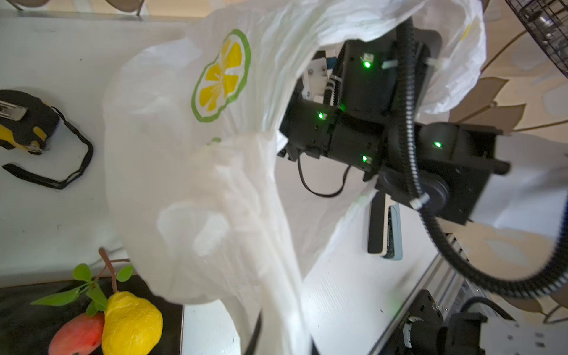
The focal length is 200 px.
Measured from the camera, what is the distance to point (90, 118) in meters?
0.292

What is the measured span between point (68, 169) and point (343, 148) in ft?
1.158

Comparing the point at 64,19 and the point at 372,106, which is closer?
the point at 372,106

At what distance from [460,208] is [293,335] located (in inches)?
6.94

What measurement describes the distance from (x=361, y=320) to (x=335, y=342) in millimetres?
66

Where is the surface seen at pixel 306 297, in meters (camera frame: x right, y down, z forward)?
(0.039, 0.191, 0.336)

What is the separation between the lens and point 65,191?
25.4cm

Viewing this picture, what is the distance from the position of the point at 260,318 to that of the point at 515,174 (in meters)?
0.185

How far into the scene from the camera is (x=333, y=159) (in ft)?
0.740

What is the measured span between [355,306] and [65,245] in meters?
0.443

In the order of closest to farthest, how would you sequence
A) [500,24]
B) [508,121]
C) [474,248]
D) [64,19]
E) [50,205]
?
[50,205], [64,19], [500,24], [508,121], [474,248]

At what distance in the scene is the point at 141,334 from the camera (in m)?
0.197

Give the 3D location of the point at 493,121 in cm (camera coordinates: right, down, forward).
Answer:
(46.0, -11.5, 43.3)

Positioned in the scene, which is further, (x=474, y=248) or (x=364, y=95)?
(x=474, y=248)

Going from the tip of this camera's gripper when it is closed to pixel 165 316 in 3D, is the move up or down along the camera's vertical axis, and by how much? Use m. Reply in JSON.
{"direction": "down", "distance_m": 0.106}

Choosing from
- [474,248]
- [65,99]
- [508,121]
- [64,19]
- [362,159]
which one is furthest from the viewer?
[474,248]

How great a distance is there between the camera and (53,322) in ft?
0.678

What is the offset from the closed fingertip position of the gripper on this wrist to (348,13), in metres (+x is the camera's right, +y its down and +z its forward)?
(0.039, -0.141, 0.021)

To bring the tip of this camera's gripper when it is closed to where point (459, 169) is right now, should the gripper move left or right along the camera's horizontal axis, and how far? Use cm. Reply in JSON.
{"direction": "right", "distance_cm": 13.4}

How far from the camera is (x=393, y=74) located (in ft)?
0.491

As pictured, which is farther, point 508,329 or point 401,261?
point 401,261

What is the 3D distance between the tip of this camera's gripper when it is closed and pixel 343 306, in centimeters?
33.1

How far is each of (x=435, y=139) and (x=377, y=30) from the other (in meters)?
0.103

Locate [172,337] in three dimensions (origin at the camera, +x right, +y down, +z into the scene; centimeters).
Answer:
(-13.3, 17.9, 23.6)

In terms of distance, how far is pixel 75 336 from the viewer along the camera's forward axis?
0.190 meters

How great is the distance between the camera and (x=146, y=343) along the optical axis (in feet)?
0.655

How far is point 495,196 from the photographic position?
14.5 cm
